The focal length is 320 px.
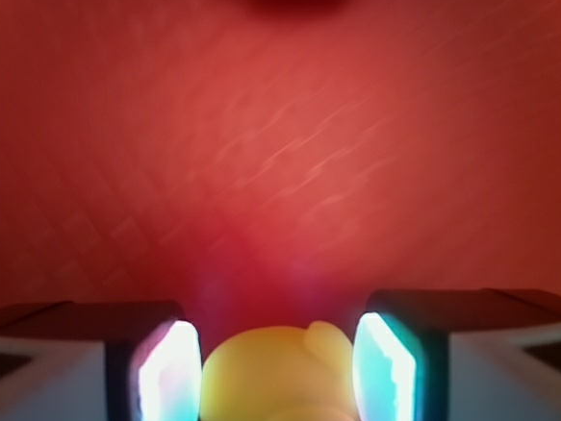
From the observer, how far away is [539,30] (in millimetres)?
111

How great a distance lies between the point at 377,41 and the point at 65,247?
11.6 cm

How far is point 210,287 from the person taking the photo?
0.093 metres

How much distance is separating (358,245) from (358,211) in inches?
0.41

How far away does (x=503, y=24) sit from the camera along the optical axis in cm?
10.9

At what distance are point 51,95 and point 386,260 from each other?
114 mm

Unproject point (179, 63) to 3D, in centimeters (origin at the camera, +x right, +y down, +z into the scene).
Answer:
(-3.0, -4.4, 9.2)

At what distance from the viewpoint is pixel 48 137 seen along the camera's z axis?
0.087 metres

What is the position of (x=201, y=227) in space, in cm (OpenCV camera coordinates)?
(-2.3, 0.5, 9.3)

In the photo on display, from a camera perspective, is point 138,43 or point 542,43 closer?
point 138,43

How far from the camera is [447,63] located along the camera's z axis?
4.13 inches

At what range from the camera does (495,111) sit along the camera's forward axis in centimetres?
10.8

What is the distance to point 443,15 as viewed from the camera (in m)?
0.105

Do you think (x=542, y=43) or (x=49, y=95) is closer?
(x=49, y=95)

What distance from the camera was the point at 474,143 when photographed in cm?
10.7

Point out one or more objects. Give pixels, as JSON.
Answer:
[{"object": "yellow duck", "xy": [276, 381]}]

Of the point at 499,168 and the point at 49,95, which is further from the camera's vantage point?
the point at 499,168

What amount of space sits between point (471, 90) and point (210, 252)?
0.334ft
